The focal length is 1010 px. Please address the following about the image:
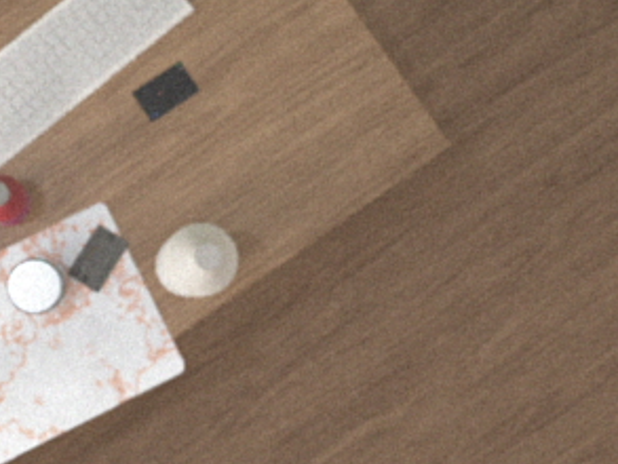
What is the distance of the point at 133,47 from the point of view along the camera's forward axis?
143.4 cm

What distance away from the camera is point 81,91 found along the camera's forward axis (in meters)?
1.414

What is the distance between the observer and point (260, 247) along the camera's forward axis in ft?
4.811

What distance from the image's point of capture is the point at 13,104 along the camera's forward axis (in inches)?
54.80

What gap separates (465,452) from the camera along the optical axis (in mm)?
2441

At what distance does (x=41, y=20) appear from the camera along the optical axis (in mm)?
1410

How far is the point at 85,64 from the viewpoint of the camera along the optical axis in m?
1.416
